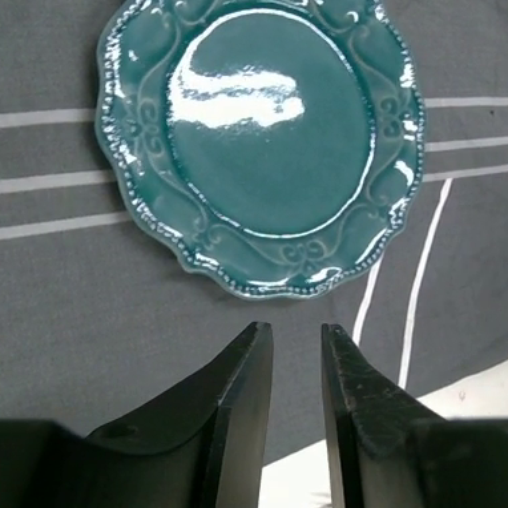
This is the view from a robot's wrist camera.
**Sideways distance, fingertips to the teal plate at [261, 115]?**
About 0.9 inches left, I think.

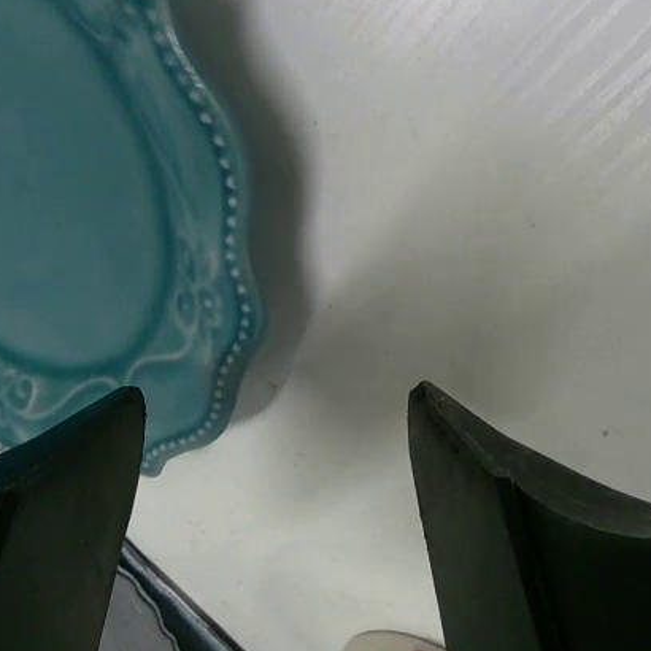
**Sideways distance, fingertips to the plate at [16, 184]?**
About 3.2 inches left, I think.

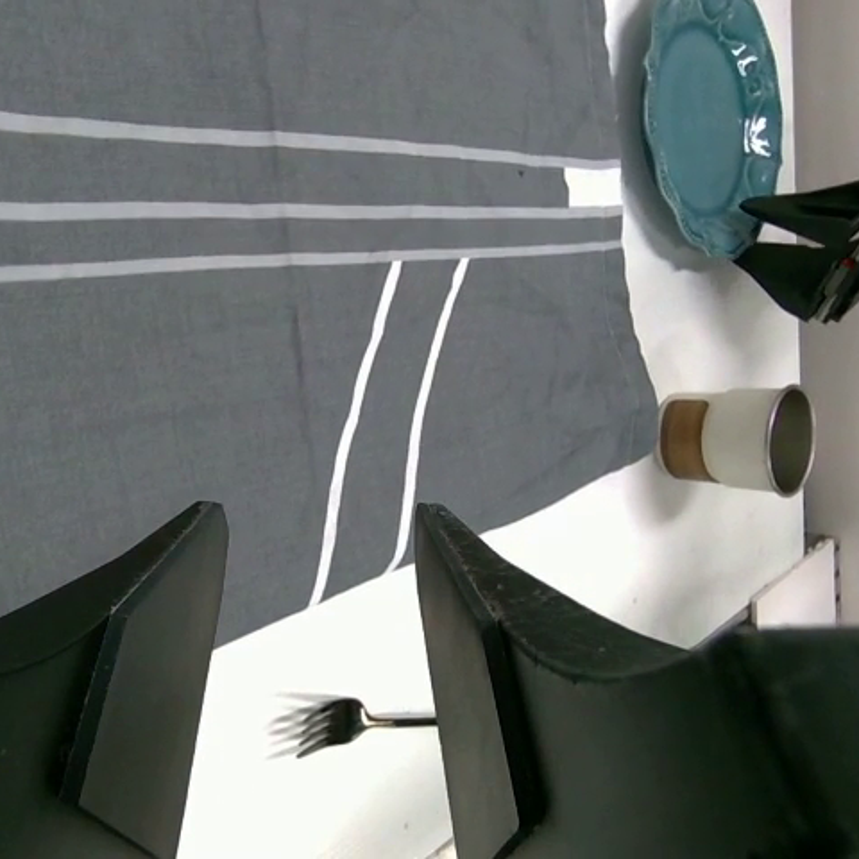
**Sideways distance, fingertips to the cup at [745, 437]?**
About 10.9 inches right, I think.

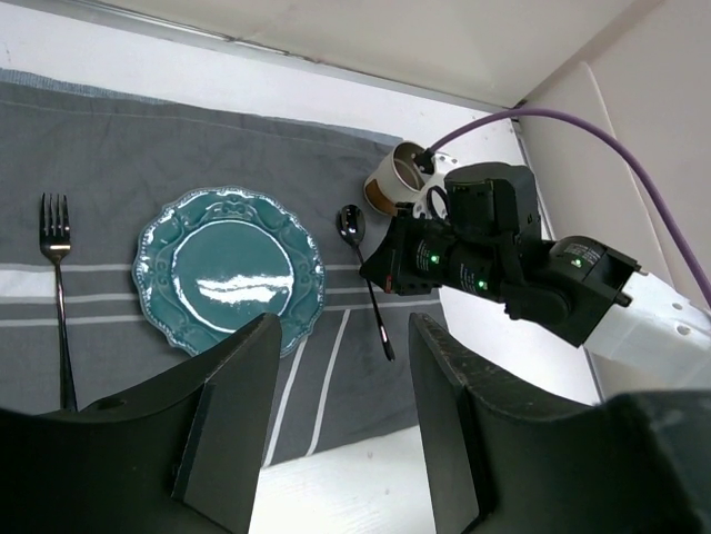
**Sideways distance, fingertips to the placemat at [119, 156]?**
About 9.7 inches left, I think.

